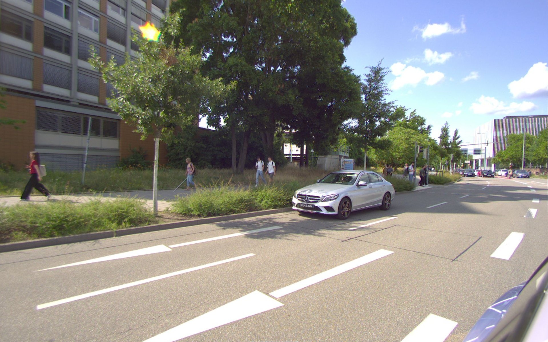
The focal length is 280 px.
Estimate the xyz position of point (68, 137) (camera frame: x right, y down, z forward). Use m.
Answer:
(-14.17, -2.04, 19.88)

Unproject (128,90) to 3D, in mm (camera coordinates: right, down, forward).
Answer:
(-3177, -1659, 6343)

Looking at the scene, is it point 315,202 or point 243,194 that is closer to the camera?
point 315,202

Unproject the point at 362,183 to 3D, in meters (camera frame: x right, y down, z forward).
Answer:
(2.97, 0.50, 9.19)

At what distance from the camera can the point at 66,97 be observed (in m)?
30.8

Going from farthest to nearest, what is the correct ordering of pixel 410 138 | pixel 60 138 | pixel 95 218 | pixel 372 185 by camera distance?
pixel 410 138
pixel 60 138
pixel 372 185
pixel 95 218

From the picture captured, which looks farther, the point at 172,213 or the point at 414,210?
the point at 414,210

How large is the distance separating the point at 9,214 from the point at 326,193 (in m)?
7.50

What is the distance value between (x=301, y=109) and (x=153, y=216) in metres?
13.5

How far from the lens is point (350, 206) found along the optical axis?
8650mm

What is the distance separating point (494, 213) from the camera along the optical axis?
950cm

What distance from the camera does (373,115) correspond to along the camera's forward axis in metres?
15.1

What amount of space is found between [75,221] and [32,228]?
2.49 feet

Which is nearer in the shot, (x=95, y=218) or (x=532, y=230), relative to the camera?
(x=95, y=218)

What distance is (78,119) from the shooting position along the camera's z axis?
20.4 m

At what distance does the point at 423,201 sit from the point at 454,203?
1.21 m

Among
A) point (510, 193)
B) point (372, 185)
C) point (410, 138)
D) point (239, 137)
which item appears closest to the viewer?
point (372, 185)

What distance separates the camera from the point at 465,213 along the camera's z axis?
379 inches

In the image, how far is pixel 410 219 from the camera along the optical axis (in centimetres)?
833

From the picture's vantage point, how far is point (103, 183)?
13146 mm

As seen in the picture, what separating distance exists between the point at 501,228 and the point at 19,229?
11214 mm

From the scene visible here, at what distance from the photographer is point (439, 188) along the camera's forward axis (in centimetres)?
2121

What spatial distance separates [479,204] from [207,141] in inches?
1003
